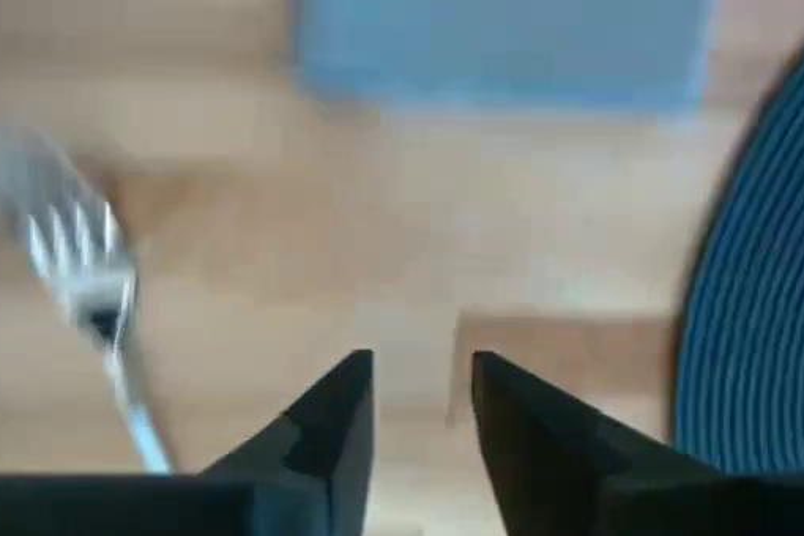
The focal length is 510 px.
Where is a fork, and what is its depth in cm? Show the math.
Location: (27, 178)
Edges: (60, 308), (134, 262)
Span in pixels = sqrt((134 - 60)**2 + (308 - 262)**2) = 87 px
True span ~ 2.7 cm
Distance = focal length * true span / span in pixels = 510 * 2.7 / 87 = 15.8 cm
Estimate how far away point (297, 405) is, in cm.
7.8
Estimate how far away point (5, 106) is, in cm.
14.2
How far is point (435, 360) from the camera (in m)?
0.181
